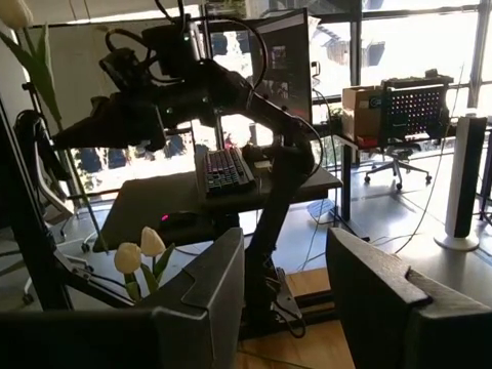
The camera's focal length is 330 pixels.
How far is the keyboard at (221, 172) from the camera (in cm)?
108.8
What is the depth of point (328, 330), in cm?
68.4
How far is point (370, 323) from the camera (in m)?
0.075
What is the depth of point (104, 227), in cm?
107.4
